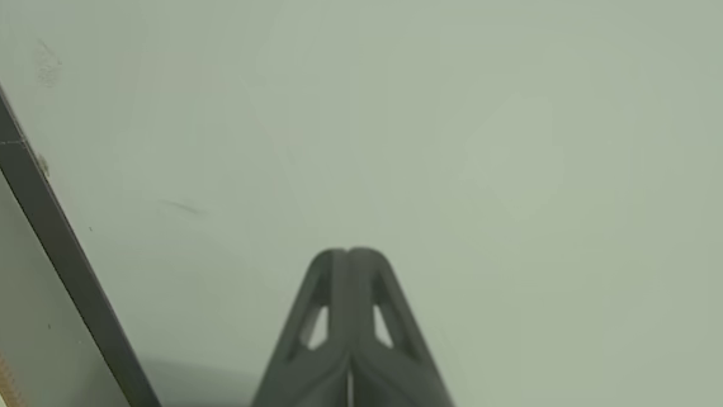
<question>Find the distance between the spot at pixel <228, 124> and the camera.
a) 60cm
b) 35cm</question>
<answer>a</answer>
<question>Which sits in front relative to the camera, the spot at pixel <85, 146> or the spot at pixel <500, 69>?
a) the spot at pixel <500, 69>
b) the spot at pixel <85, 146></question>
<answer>a</answer>
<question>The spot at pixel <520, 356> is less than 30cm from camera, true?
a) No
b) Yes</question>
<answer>a</answer>
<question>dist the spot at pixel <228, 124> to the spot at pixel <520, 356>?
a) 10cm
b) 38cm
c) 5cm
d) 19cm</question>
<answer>b</answer>
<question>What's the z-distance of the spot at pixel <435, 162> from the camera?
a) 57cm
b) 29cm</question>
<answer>a</answer>
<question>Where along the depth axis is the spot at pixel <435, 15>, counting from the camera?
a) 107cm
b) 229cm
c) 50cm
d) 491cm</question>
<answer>c</answer>
